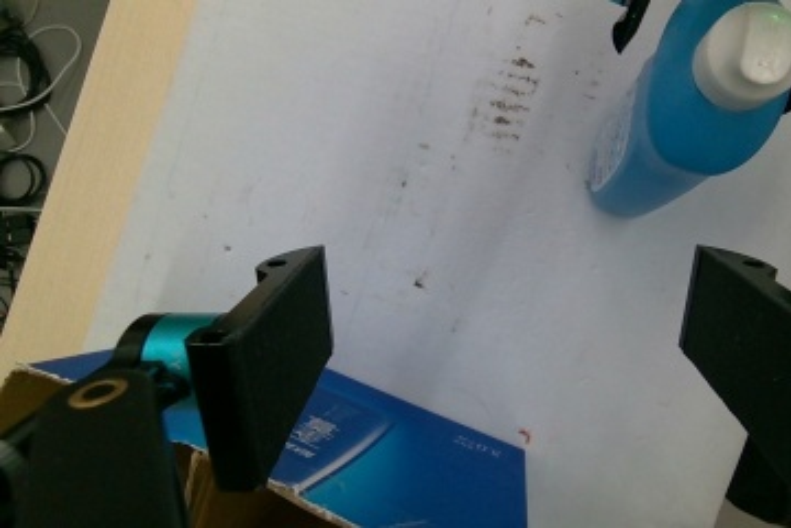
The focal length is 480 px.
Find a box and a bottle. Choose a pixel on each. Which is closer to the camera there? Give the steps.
Box: pixel (383, 467), depth ≈ 24.4 cm
Bottle: pixel (693, 122), depth ≈ 18.2 cm
Depths: 18.2 < 24.4
Closer: bottle
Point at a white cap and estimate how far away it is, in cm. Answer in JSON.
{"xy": [752, 51], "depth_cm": 15.0}
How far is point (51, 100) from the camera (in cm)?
114.4
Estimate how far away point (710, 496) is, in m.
0.336
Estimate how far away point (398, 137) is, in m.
0.359
